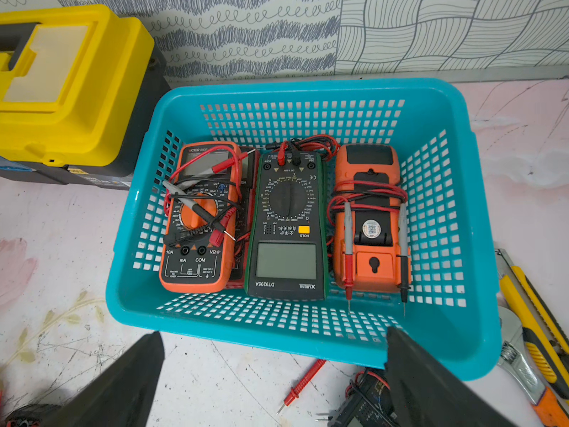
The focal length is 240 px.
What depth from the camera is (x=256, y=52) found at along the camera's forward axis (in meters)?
0.393

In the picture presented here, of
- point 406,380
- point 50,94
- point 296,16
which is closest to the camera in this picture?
point 406,380

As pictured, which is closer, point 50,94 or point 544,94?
point 50,94

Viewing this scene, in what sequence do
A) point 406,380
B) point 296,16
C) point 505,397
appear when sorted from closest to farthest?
point 406,380, point 505,397, point 296,16

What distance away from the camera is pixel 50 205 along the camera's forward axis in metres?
0.399

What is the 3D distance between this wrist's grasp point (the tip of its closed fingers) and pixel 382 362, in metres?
0.143

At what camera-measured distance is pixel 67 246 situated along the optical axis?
37.2 centimetres

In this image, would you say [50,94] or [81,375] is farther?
[81,375]

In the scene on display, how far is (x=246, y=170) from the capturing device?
331 mm

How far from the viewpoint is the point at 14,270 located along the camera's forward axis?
1.210 ft

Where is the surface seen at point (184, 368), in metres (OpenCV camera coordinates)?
(-0.131, 0.187, 0.305)

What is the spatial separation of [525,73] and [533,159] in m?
0.151

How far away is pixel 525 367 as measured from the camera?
0.267 metres

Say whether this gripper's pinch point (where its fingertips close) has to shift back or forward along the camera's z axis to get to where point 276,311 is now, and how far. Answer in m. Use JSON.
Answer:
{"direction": "forward", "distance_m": 0.170}

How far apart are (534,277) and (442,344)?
0.181 metres

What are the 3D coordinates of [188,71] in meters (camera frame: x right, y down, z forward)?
(-0.181, -0.247, 0.433)

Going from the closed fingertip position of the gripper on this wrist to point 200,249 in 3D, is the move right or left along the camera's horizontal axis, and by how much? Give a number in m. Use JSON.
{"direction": "left", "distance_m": 0.085}

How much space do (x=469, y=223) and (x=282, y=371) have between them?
24.8 centimetres

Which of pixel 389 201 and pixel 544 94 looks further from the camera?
pixel 544 94

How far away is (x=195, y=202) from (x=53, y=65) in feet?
0.661

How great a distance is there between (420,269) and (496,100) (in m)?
0.279

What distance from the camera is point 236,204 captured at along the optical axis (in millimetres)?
262

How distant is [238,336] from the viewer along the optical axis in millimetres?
211

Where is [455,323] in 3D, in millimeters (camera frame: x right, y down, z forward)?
(149, 90, 222)

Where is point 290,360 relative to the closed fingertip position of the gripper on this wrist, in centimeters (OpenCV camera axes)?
(1.2, 11.9, 20.1)

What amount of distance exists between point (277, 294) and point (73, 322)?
327mm

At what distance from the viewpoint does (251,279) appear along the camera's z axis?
24.7 cm
